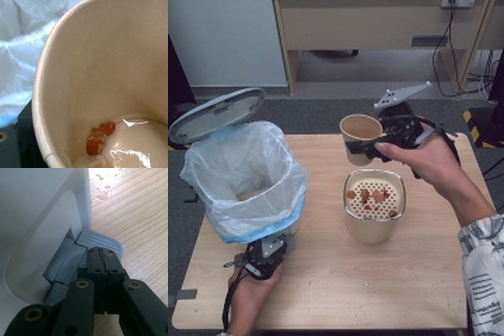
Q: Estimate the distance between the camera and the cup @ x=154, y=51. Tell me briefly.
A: The camera is 12.2 cm from the cup @ x=154, y=51.
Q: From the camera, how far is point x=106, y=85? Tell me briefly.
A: The depth is 13.7 cm.
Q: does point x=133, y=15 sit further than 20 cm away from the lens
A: No
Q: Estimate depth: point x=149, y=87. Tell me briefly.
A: The camera is 14.9 cm from point x=149, y=87.
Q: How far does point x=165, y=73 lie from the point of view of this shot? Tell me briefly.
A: That's 13.2 cm.
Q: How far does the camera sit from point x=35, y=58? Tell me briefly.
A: Looks like 22.4 cm.
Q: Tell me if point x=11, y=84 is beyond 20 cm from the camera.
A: Yes
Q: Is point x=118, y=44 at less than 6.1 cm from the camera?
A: No
